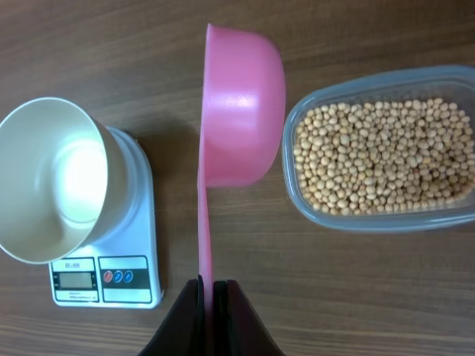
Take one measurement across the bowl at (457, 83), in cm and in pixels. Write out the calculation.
True span ≈ 12.2 cm
Opposite edges: (391, 72), (412, 231)
Apparent span = √((412 − 391)² + (231 − 72)²) = 160 px
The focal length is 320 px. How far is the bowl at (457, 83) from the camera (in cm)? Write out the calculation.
Depth = focal length × true span / apparent span = 320 × 12.2 / 160 = 24.4 cm
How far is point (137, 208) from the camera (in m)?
0.36
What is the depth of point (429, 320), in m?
0.28
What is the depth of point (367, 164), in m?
0.26
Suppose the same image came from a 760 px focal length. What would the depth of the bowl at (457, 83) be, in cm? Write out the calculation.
Depth = focal length × true span / apparent span = 760 × 12.2 / 160 = 58.0 cm
